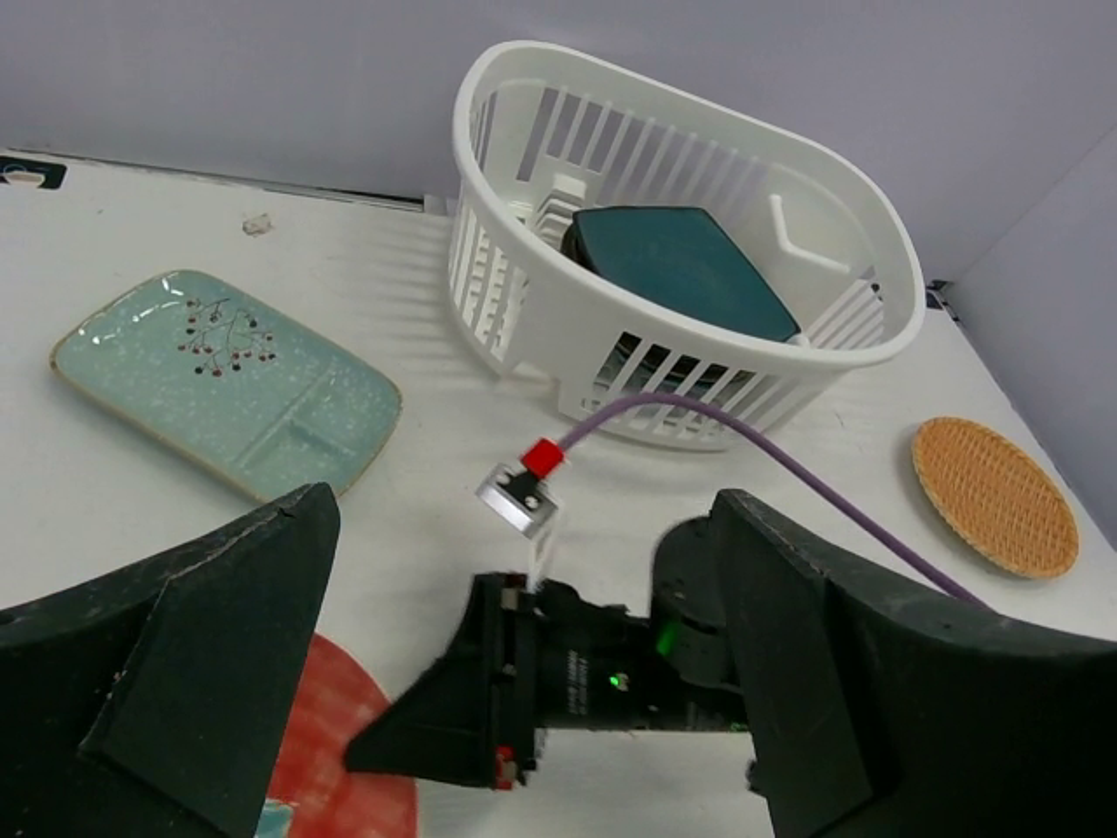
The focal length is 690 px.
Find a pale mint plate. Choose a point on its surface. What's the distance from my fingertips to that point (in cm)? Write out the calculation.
Where the fingertips would meet: at (520, 503), depth ≈ 14.9 cm
Pale mint plate: at (215, 374), depth ≈ 48.5 cm
Ahead = object depth - fingertip depth = 48.5 - 14.9 = 33.6 cm
Right of the fingertips ≈ -22.9 cm
Down from the fingertips ≈ -5.3 cm
Total distance = sqrt(ahead^2 + right^2 + down^2) = sqrt(33.6^2 + (-22.9)^2 + (-5.3)^2) = 41.0 cm
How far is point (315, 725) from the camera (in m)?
0.361
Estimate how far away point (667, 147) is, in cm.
66.7
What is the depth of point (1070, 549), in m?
0.638
